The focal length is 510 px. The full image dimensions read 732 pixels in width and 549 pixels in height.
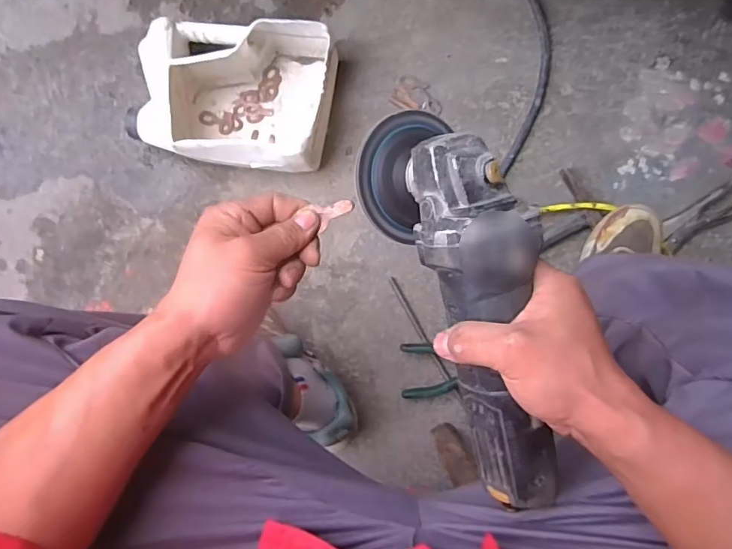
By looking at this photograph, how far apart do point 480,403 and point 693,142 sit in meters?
0.66

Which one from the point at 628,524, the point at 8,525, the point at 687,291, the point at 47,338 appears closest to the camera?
the point at 8,525

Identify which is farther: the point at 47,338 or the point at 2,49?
the point at 2,49

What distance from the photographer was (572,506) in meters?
0.37

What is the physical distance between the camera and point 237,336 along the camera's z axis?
352 mm

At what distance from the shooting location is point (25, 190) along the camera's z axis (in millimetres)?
809

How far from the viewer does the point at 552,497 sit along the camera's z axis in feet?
1.14

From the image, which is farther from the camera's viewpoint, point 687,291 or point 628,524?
point 687,291

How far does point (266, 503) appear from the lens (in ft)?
1.30

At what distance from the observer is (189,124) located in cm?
80.8

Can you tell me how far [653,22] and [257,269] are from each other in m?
0.77

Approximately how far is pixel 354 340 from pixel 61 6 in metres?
0.71

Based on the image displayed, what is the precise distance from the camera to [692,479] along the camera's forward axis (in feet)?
0.88

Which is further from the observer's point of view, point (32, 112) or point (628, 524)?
point (32, 112)

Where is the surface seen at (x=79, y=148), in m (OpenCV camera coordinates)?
(-0.455, -0.200, 0.814)

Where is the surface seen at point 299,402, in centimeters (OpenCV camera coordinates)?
(-8.1, 15.5, 62.0)

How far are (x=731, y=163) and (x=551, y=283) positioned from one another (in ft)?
2.04

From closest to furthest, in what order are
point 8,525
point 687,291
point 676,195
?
1. point 8,525
2. point 687,291
3. point 676,195

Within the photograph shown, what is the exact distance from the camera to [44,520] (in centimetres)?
29.4

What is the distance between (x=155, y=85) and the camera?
0.73m

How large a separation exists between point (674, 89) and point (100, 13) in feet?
2.98

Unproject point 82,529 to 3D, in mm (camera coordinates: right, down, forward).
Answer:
(-171, 154, 313)

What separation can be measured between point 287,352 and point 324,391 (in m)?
0.08
